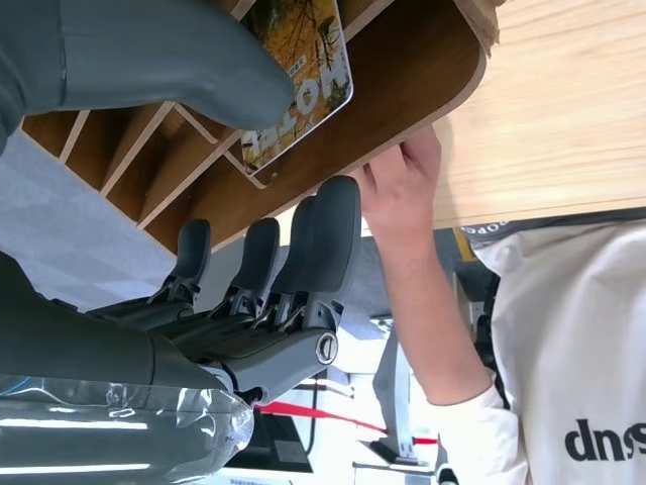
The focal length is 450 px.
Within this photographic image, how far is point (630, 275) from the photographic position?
704 mm

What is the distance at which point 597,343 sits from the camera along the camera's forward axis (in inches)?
26.98

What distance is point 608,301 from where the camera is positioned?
2.288 feet

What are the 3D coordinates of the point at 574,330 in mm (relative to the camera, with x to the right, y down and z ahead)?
(379, 133, 699)

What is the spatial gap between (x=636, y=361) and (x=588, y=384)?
0.240 ft

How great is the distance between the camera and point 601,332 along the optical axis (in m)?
0.69

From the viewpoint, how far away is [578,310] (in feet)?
2.31

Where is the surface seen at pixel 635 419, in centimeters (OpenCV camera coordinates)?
(43.5, 24.7, 64.9)

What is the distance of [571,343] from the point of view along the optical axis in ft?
2.28

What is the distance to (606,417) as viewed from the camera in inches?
25.93

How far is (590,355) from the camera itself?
2.243 feet

